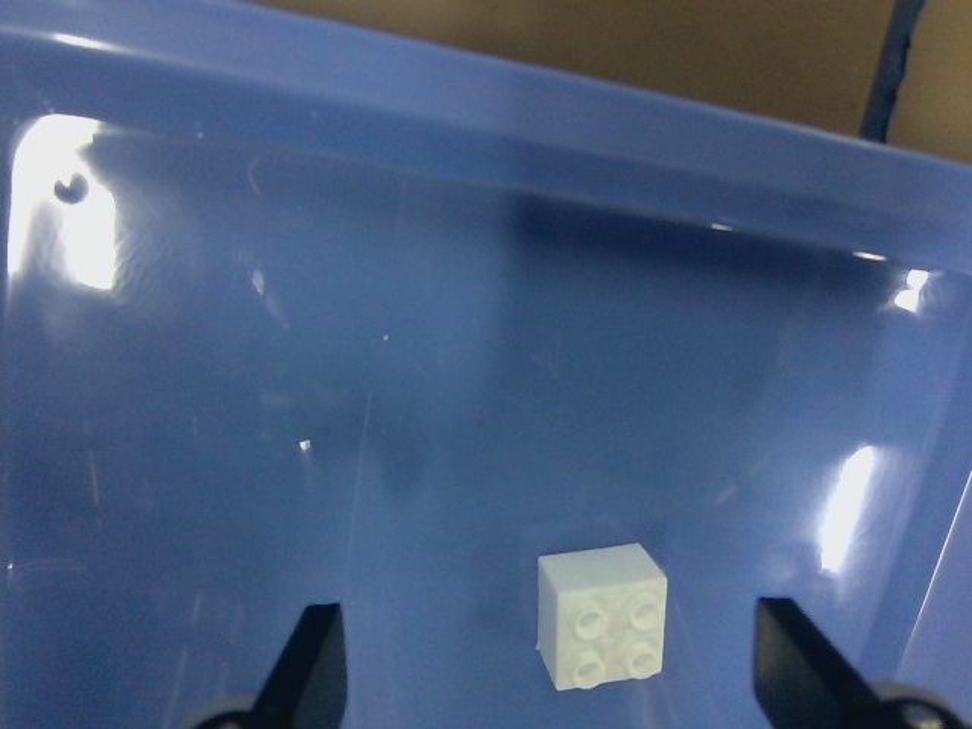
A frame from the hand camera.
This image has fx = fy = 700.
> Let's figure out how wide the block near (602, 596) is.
About 4 centimetres.
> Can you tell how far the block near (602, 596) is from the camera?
I'd estimate 19 centimetres.
